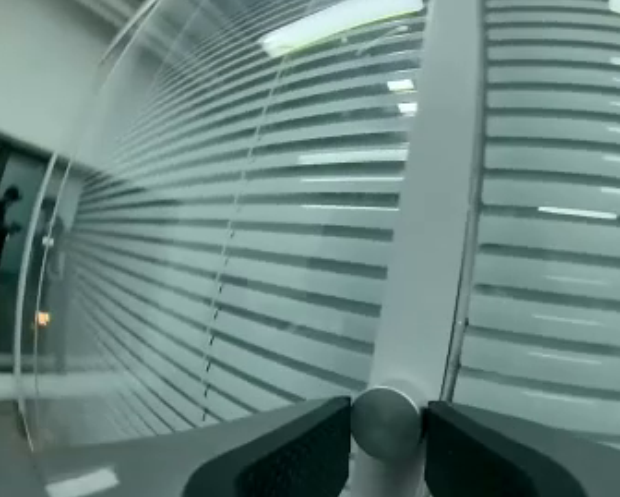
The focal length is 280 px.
Operator: How big is the depth gap between the point at x=270, y=67 and the round metal knob at x=379, y=425? I need it in m.
Robot: roughly 0.176 meters
Operator: How big is the depth gap between the point at x=272, y=178 and the point at x=613, y=309? I need it in m.
Robot: roughly 0.157 meters
Operator: How big is the depth gap between the point at x=163, y=385 and the point at x=270, y=196? I need it in m.
Robot: roughly 0.038 meters
Operator: How big is the depth gap between the point at x=373, y=211 and the point at x=392, y=475? I need it in m.
Robot: roughly 0.059 meters
Operator: Let me check the distance from the point at x=392, y=475 to the round metal knob at x=379, y=425. I need it in m.
Robot: roughly 0.033 meters
Operator: Tell me the distance between the point at x=272, y=178 and the point at x=163, y=385. I need it in m.
Robot: roughly 0.222 meters
Operator: Determine the distance from the point at x=373, y=211 to the point at x=270, y=196. I need it in m.
Robot: roughly 0.091 meters
